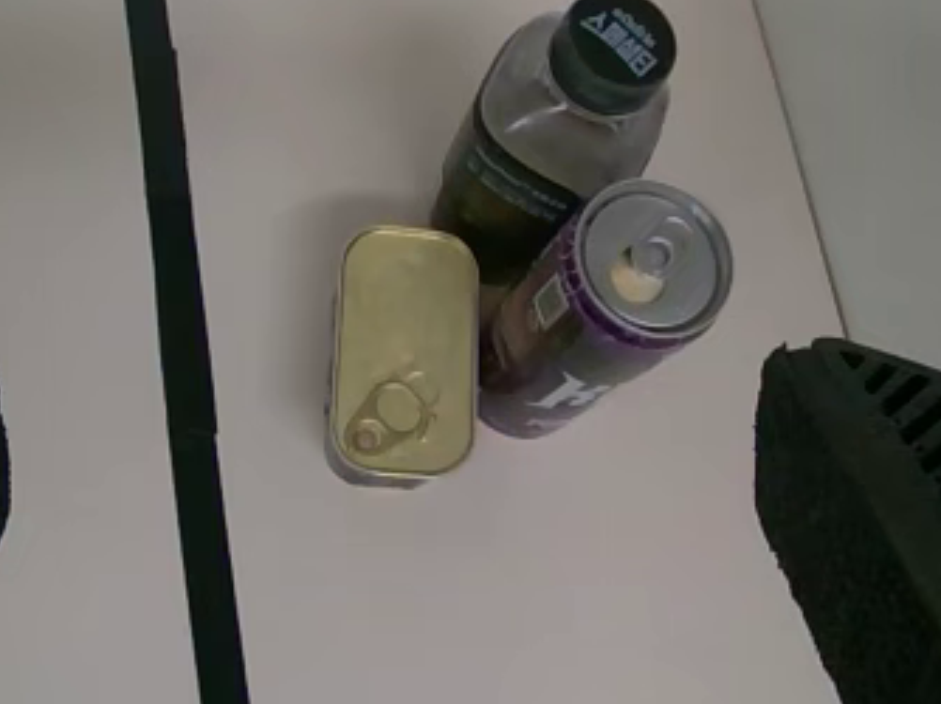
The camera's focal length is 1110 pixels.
range the dark bottle @ (531,167) to the tin @ (407,336): 3.5 inches
the tin width: 2.2 inches
which nearer the can or the tin: The can
the tin max extent: 4.0 inches
